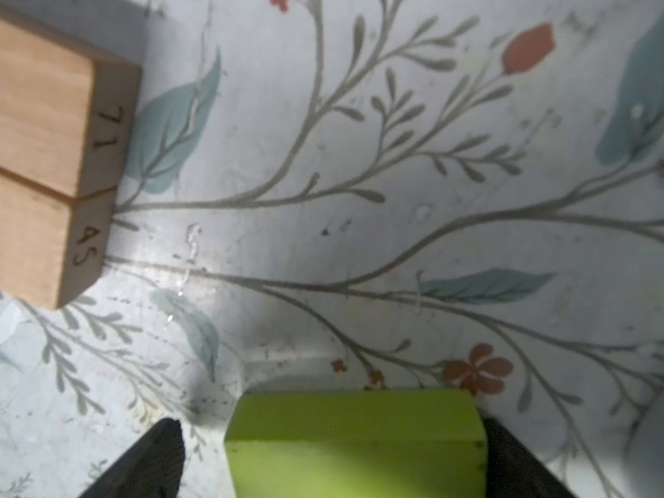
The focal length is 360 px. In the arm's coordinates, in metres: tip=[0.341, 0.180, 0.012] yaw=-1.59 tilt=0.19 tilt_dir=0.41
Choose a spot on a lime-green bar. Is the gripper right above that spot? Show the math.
Lime-green bar: at (354, 469)
Spot straight below the gripper: (324, 439)
Gap right in the image ≈ 0.009 m
Gap up in the image ≈ 0.002 m
Image right, in the arm's axes = (cos(yaw), sin(yaw)) = (cos(-1.59), sin(-1.59)) = (-0.019, -1.000)
Image up, in the arm's axes = (-sin(yaw), cos(yaw)) = (1.000, -0.019)
Move = gap right · image right + gap up · image up = 0.009 · (-0.019, -1.000) + 0.002 · (1.000, -0.019) = (0.002, -0.009) m
Target = tip + move = (0.341, 0.180) + (0.002, -0.009) = (0.343, 0.171) m
Length of the move = √(0.002² + (-0.009)²) = 0.009 m
Lined up (within 0.02 m)? 0.009 < 0.02, so yes
